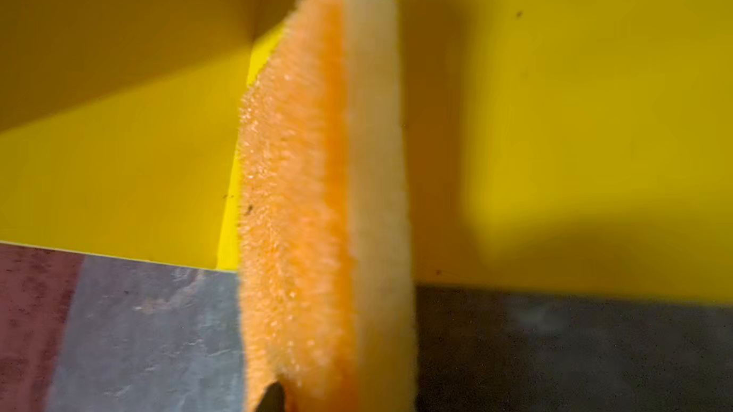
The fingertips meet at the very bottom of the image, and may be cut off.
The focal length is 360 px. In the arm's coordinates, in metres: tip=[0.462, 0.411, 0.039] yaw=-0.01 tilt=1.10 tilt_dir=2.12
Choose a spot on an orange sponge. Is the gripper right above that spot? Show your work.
Orange sponge: at (328, 307)
Spot straight below the gripper: (359, 397)
Offset right in the image: about 0.016 m, after correcting for the viewing angle (in raw pixels, the point is left of the landing spot)
Offset up in the image: about 0.019 m
Image right, in the arm's axes = (cos(yaw), sin(yaw)) = (cos(-0.01), sin(-0.01)) = (1.000, -0.010)
Image up, in the arm's axes = (-sin(yaw), cos(yaw)) = (0.010, 1.000)
Move = offset right * image right + offset up * image up = 0.016 * (1.000, -0.010) + 0.019 * (0.010, 1.000) = (0.016, 0.019) m
Goal = tip + move = (0.462, 0.411) + (0.016, 0.019) = (0.478, 0.430) m
Length of the move = sqrt(0.016^2 + 0.019^2) = 0.025 m
Lined up (within 0.02 m)? 0.025 >= 0.02, so no
